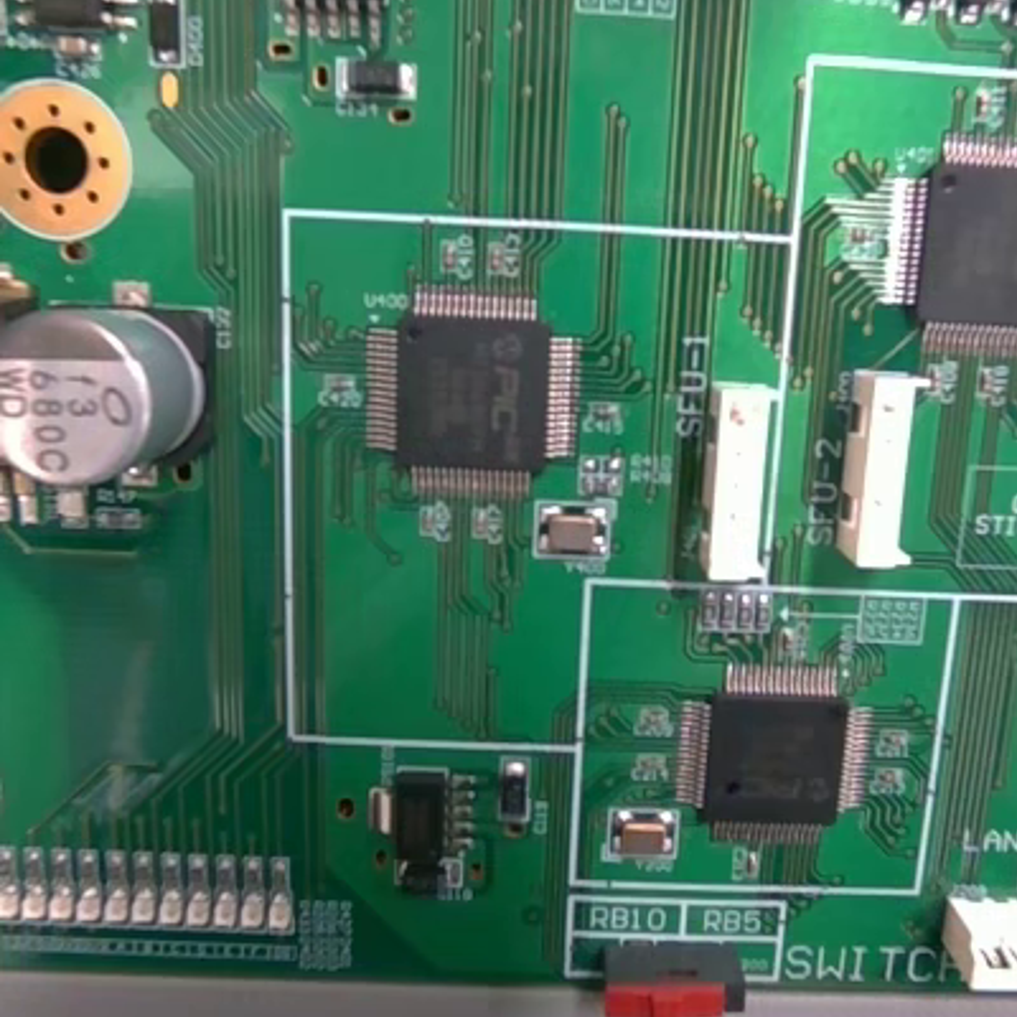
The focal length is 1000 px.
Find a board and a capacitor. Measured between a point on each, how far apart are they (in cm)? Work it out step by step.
Board: pixel (578, 357), depth ≈ 6.6 cm
Capacitor: pixel (64, 397), depth ≈ 5.6 cm
Offset across the image ≈ 2.9 cm
Depth offset = 6.6 − 5.6 = 1.0 cm
Total distance = √(offset across the image² + depth offset²) = √(2.9² + 1.0²) = 3.1 cm
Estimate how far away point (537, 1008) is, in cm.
7.7
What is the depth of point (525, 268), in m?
0.065
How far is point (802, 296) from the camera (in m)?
0.066
